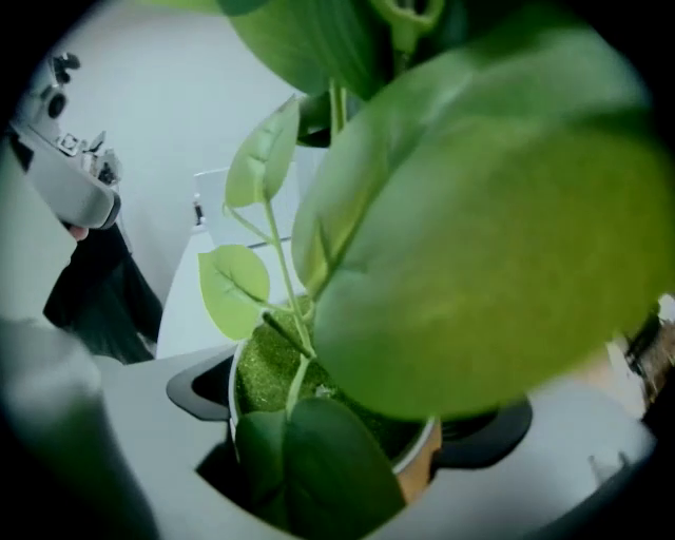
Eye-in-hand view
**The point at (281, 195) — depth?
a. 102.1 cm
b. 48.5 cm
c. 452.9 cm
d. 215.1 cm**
b

